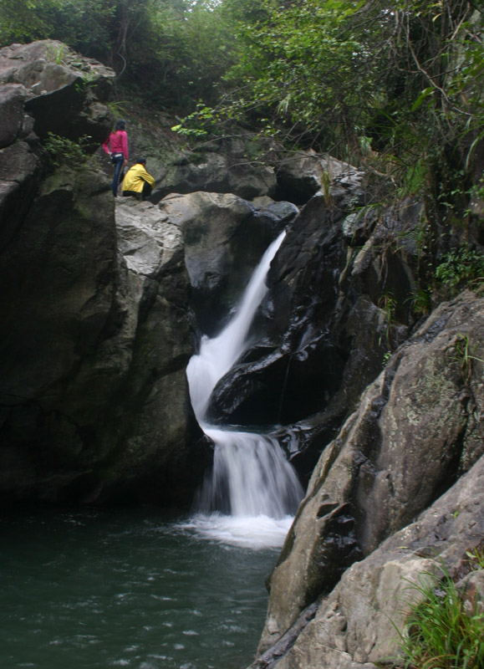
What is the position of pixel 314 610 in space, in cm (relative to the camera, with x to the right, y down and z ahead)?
(48, 183, 358)

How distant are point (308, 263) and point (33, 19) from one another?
1265cm

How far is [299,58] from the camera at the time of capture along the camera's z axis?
8.56 m

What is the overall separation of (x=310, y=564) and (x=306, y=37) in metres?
7.54

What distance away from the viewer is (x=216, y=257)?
48.1 feet

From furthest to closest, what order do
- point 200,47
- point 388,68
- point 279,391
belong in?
point 200,47 → point 279,391 → point 388,68

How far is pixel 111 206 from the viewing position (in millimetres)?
8031

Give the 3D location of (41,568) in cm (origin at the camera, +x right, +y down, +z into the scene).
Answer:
(-222, 258, 599)

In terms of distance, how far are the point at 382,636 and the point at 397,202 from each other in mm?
6370

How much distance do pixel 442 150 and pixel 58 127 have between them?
514 centimetres

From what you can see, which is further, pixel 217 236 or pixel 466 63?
pixel 217 236

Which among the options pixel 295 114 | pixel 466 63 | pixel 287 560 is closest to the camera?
pixel 287 560

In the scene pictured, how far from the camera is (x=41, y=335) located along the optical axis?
7.59 metres

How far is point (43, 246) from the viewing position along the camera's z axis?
7242mm

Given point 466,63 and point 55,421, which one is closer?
point 466,63

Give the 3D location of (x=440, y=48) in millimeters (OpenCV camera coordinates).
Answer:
(2315, -3322, 6309)

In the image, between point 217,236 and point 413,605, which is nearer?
point 413,605

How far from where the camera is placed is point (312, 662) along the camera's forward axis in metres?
2.97

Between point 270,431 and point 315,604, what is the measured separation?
666 cm

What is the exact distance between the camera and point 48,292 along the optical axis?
7.50 metres

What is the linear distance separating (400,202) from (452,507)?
18.7 ft

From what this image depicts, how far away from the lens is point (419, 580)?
2.62 m

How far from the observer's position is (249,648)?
15.1 ft
